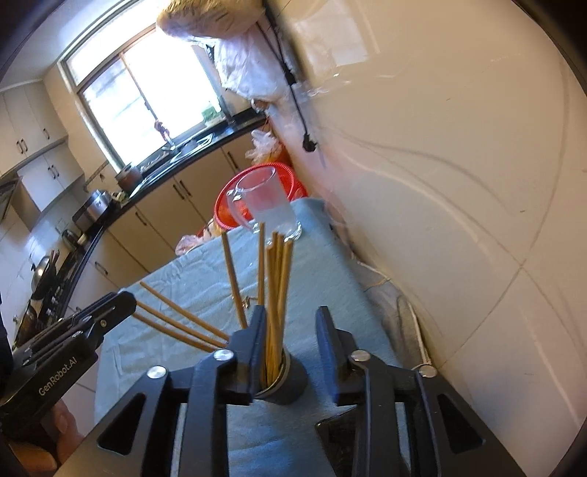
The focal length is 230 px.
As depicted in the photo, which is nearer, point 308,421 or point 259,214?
point 308,421

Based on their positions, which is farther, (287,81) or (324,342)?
(287,81)

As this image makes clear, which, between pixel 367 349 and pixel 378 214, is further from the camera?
pixel 378 214

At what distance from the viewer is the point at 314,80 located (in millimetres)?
343

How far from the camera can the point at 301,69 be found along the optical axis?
14.07 inches

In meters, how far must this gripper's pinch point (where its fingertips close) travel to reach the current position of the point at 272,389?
0.126

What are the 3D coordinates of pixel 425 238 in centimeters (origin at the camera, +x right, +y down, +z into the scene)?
(20.0, -2.2, 28.5)

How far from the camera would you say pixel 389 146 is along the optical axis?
0.862ft

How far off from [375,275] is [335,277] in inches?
8.95

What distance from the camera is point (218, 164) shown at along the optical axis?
131.1 cm

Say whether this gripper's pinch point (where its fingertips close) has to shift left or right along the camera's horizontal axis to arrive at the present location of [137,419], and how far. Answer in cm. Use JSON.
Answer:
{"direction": "left", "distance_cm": 5.3}

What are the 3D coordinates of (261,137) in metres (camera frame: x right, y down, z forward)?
(-0.144, -0.612, 1.063)

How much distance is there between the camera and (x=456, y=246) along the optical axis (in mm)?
216

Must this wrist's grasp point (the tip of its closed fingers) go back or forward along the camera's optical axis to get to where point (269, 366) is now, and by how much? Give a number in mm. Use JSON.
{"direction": "forward", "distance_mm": 81}

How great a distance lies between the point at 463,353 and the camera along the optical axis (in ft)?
0.859

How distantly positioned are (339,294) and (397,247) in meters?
0.161

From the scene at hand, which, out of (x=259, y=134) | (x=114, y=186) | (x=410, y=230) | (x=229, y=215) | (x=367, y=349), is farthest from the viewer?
(x=114, y=186)

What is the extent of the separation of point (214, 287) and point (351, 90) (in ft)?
1.480

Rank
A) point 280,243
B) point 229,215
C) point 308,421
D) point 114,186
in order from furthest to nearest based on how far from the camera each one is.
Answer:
point 114,186 > point 229,215 > point 308,421 > point 280,243

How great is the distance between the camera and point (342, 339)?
3.73 inches

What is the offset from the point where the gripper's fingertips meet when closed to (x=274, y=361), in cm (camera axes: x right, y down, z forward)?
(-1.6, 7.2, 8.0)

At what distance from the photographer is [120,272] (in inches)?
52.36

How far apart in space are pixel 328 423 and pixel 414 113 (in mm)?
369

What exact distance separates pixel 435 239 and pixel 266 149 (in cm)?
104.5

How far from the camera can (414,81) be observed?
0.475ft

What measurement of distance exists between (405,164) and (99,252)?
5.729ft

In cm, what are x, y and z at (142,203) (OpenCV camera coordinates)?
(-102.4, -35.0, 130.9)
